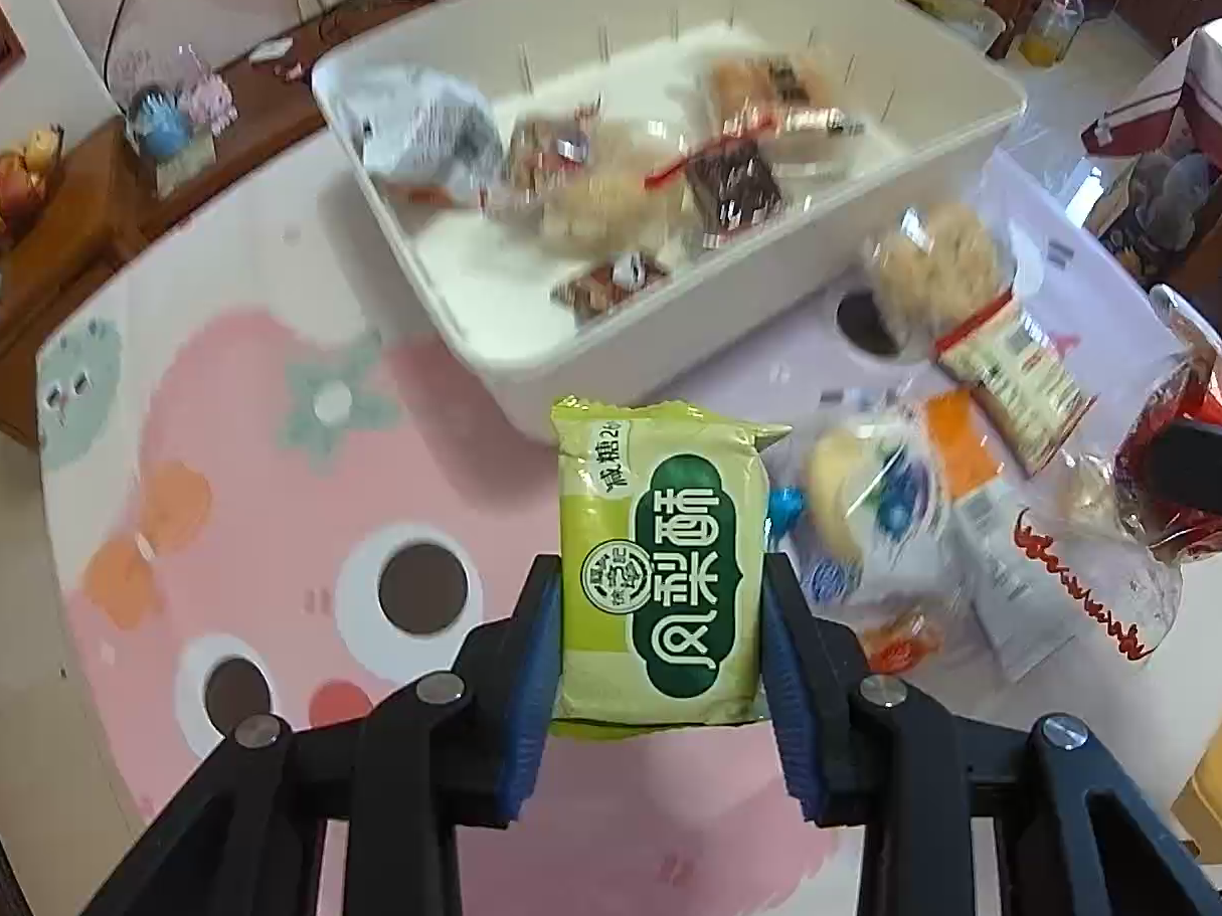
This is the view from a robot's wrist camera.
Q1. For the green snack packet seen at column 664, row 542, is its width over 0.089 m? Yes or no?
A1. No

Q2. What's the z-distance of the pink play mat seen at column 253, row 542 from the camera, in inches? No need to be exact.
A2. I'd say 10 in.

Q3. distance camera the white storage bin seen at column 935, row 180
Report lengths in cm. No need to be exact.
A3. Roughly 25 cm.

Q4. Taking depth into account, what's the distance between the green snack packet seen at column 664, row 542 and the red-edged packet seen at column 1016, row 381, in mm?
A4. Somewhere around 232 mm.

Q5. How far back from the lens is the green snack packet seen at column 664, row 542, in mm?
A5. 109 mm or so.

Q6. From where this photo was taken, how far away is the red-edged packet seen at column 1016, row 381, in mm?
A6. About 259 mm from the camera.

